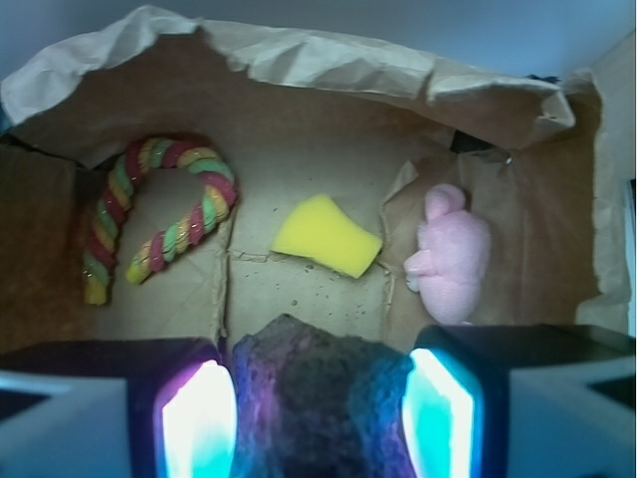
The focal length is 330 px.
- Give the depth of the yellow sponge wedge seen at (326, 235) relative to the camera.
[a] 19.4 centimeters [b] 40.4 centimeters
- a
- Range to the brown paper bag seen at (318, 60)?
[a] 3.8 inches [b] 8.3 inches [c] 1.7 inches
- a
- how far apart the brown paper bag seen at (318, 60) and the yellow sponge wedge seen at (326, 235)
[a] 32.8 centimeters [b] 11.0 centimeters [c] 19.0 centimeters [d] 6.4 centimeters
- b
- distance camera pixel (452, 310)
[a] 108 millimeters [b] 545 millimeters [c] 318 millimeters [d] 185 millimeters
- d
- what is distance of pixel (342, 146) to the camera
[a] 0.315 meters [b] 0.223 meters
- b
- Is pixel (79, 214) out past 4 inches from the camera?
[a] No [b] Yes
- b
